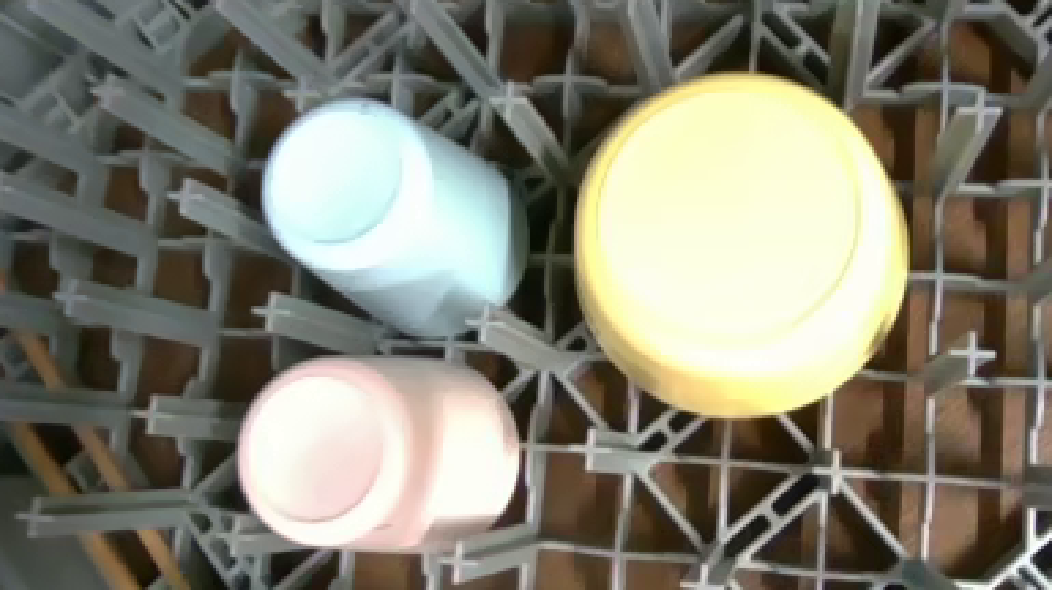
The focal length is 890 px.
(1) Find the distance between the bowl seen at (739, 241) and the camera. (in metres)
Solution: 0.275 m
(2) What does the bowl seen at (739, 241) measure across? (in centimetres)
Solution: 10.6 cm
